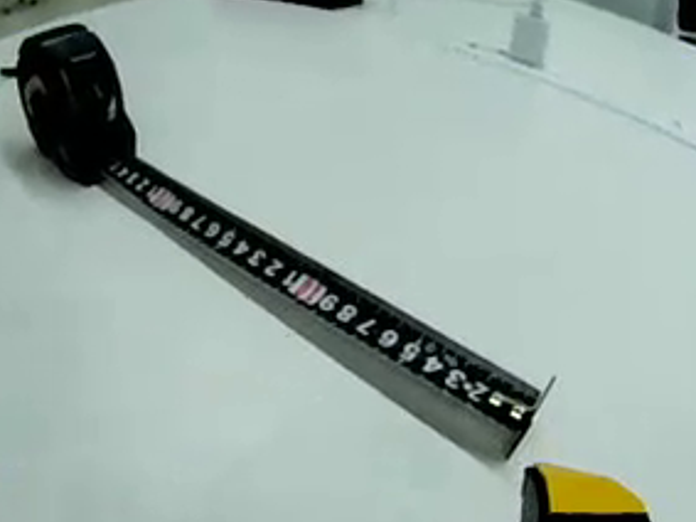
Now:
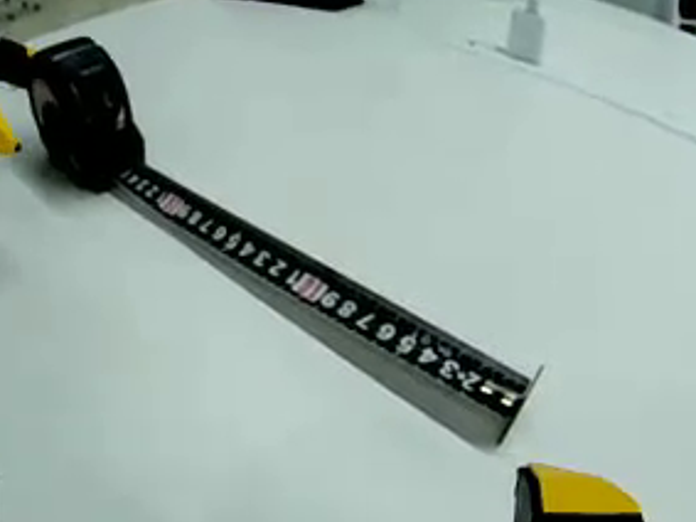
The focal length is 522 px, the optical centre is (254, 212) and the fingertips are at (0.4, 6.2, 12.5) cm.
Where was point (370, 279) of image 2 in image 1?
[370, 282]
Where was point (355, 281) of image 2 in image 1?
[355, 284]
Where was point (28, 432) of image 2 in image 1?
[11, 430]
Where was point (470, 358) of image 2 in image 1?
[478, 368]
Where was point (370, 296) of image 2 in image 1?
[371, 300]
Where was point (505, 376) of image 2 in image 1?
[514, 387]
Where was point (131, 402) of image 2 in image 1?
[117, 404]
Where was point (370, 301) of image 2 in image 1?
[371, 305]
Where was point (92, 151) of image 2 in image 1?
[81, 142]
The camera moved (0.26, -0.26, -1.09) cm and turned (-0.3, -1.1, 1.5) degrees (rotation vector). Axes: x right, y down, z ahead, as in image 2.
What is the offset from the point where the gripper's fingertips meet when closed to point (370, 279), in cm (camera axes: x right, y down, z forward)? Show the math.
Match in image 1: (370, 282)
Lens distortion: too large to triangulate
Depth: about 22.8 cm
Right of the camera: about 5.2 cm
Down from the camera: about 3.0 cm
From the fingertips = (right, down, depth) - fingertips = (5.2, 3.0, 22.8) - (0.4, 6.2, 12.5) = (4.8, -3.2, 10.3) cm
Is that point where the fingertips would close? no
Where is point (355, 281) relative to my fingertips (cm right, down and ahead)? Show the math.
Match in image 1: (355, 284)
Lens distortion: small
Without the rotation = (355, 284) rotated by (0.3, 1.1, -1.5) degrees = (367, 279)
Disparity in x = 367 - 355 = 12 px
Pixels from centre = 367 - 254 = 113 px
Depth = (focal length * move right - pixels from centre * move ahead) / disparity = (522 * 0.26 - 113 * (-1.09)) / 12 = (135.72 - (-123.17)) / 12 = 258.89 / 12 = 21.6 cm
Right of the camera = (x - centre x) * depth / focal length = (355 - 254) * 21.6 / 522 = 4.2 cm
Down from the camera = (y - centre y) * depth / focal length = (281 - 212) * 21.6 / 522 = 2.9 cm
From the fingertips = (right, down, depth) - fingertips = (4.2, 2.9, 21.6) - (0.4, 6.2, 12.5) = (3.8, -3.3, 9.1) cm
Is that point where the fingertips would close? no
